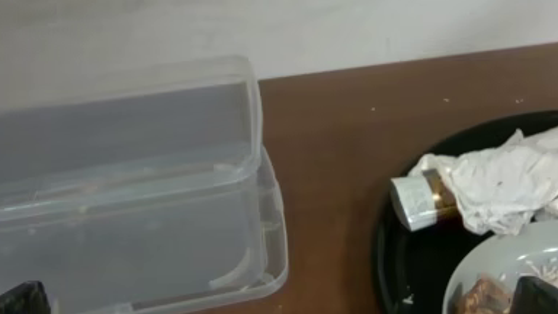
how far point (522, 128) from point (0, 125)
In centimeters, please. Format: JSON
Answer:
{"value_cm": 46.8}
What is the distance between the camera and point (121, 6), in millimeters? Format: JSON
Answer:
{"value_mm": 566}
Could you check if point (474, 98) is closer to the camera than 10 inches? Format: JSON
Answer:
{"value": false}
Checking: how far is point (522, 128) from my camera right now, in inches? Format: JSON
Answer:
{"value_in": 16.4}
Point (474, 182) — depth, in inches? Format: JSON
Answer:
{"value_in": 12.7}
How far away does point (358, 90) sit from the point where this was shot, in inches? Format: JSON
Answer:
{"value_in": 22.2}
